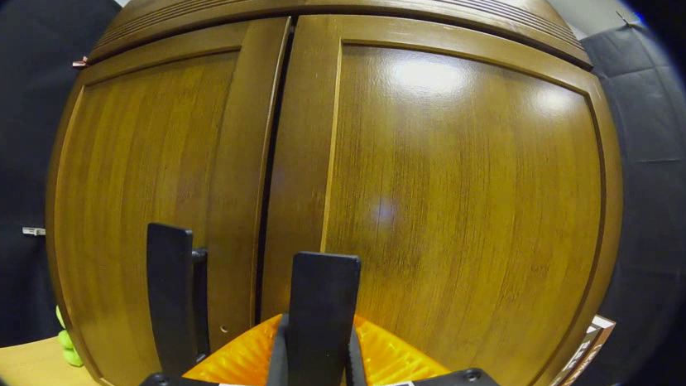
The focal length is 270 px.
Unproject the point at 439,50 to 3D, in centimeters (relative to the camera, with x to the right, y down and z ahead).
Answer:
(6.8, -10.8, 14.9)

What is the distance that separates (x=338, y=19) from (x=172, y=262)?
204mm

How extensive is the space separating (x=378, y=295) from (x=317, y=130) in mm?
111

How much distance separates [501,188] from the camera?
14.1 cm

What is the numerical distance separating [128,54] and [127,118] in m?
0.094

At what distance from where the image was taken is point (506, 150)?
5.62 inches

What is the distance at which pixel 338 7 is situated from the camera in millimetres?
160

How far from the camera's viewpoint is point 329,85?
14.8 cm

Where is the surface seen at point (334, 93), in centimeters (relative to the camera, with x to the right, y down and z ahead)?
(-0.4, -6.7, 14.8)

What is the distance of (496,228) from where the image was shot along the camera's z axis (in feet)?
0.457

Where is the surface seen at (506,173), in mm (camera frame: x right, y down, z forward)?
(101, -14, 142)

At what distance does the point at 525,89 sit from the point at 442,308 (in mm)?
176

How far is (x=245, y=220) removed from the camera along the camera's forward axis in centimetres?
14.6

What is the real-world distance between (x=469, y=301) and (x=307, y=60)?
7.71 inches

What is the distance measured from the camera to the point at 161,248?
0.112 meters

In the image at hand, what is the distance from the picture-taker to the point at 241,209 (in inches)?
5.78

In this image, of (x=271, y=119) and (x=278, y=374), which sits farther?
(x=271, y=119)

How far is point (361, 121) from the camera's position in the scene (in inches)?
5.81

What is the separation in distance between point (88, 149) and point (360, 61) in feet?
0.829

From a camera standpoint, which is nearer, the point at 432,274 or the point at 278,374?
the point at 278,374

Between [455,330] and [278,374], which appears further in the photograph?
[455,330]
